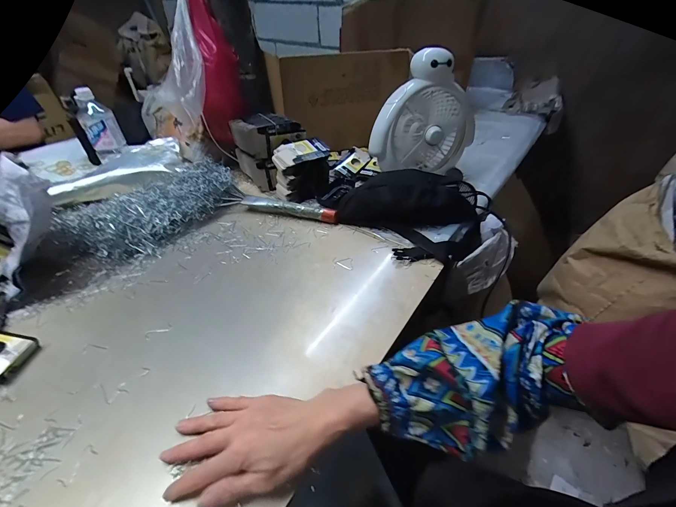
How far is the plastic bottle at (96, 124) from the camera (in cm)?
74.3
